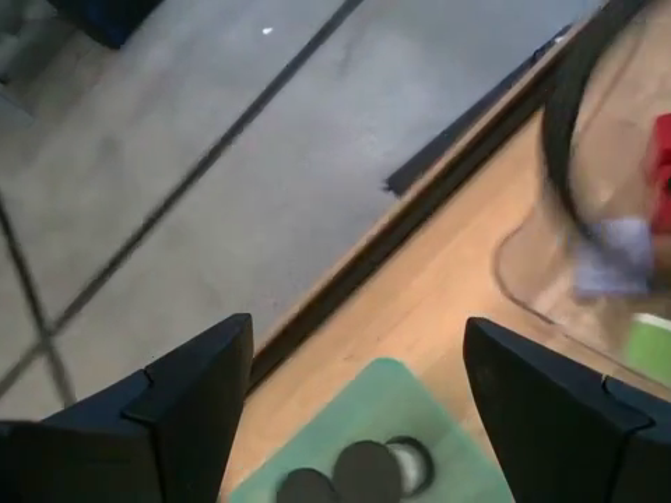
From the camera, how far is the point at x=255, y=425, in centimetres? ~43.3 centimetres
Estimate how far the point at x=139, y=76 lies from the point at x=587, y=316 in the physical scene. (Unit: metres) ~2.401 metres
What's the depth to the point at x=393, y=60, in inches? ~63.3 inches
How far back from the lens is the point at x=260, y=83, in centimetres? ~184.8 centimetres
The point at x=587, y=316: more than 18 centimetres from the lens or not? yes
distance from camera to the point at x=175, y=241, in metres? ~1.747 metres
